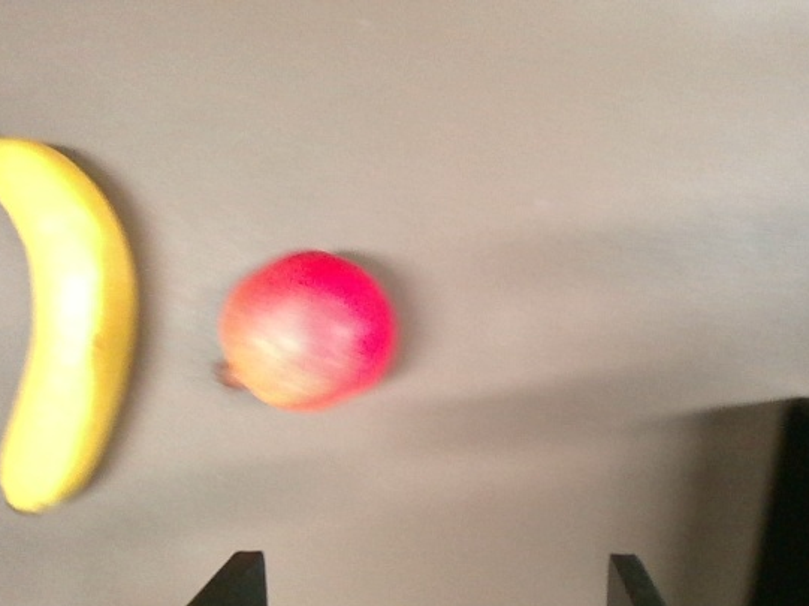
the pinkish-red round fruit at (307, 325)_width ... 8 cm
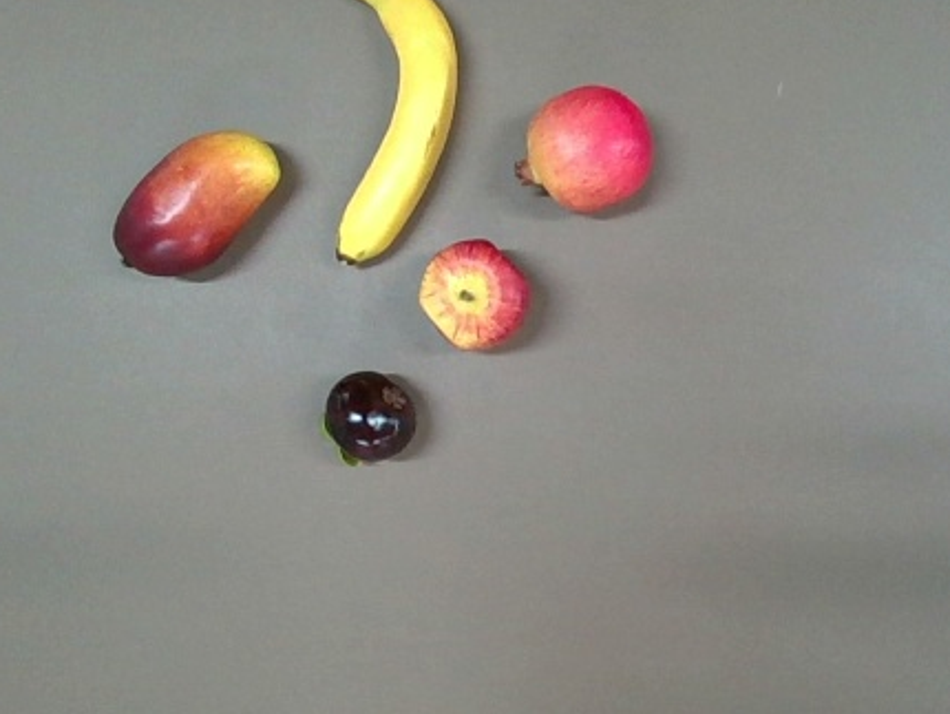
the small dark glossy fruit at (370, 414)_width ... 6 cm
